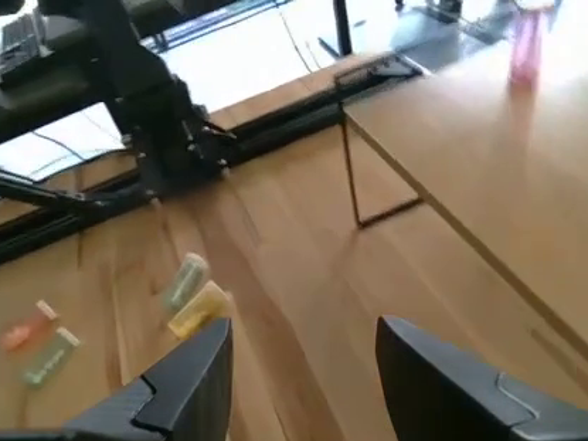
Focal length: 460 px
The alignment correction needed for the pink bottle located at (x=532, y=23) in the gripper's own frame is 188 millimetres to the right and 100 millimetres up.
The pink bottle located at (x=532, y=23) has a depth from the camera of 344 millimetres.
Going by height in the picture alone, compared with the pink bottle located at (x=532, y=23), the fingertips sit lower.
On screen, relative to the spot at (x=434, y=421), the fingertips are higher.
